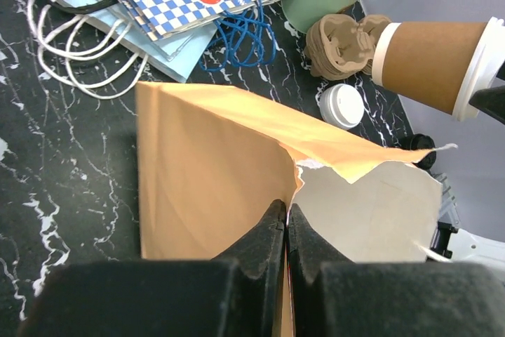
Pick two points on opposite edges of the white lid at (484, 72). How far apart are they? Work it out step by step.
Real size ≈ 2.3 cm
Edge pixels: (469, 65), (495, 77)
Apparent size = sqrt((495 - 469)^2 + (77 - 65)^2) = 29 px
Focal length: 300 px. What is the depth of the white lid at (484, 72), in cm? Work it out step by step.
Distance = focal length * real size / apparent size = 300 * 2.3 / 29 = 23.8 cm
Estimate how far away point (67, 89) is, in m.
0.375
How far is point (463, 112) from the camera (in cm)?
26.1
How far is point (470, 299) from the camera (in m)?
0.031
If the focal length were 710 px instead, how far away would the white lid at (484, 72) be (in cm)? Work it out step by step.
Distance = focal length * real size / apparent size = 710 * 2.3 / 29 = 56.3 cm
